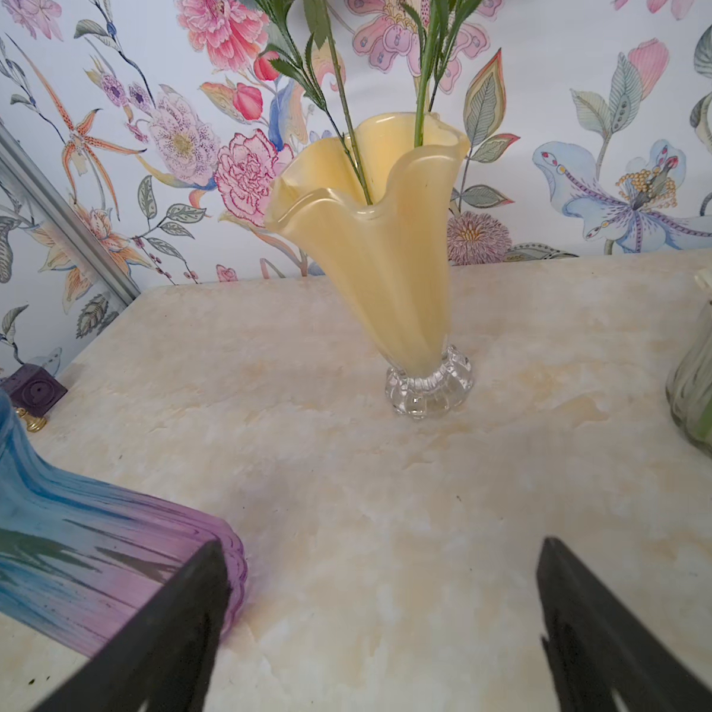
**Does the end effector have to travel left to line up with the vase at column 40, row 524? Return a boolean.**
true

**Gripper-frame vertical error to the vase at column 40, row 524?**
down 3.4 in

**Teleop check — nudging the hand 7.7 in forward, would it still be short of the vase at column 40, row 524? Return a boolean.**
false

